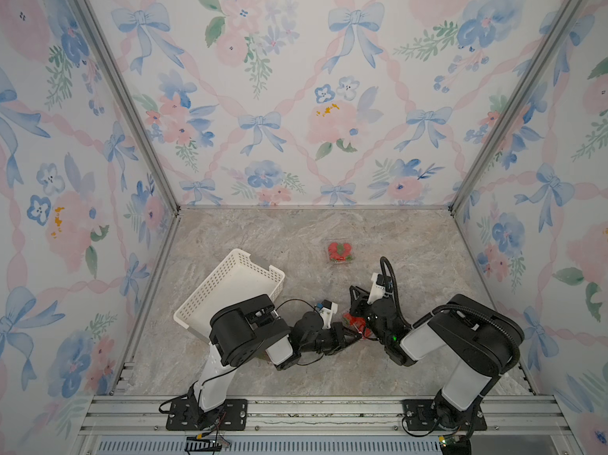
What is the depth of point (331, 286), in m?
1.004
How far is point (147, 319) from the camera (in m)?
0.943
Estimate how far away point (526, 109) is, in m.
0.892
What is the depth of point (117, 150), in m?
0.888
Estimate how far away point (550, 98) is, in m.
0.808
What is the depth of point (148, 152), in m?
1.025
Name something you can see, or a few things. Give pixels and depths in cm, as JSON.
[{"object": "aluminium mounting rail", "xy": [285, 428], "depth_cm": 74.8}]
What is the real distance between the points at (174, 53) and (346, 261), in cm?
83.0
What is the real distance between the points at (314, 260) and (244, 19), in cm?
75.1
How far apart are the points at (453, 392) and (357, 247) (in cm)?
56.4
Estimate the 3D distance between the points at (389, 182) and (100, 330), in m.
1.100
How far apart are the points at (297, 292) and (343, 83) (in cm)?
67.4
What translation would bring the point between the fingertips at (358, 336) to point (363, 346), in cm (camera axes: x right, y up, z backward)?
1.6, -3.2, -1.0
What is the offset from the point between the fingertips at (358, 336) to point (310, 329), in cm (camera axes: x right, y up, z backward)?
-14.9, 6.6, 14.4
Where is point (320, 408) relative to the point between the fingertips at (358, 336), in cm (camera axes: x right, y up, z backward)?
-12.1, -16.1, 8.5
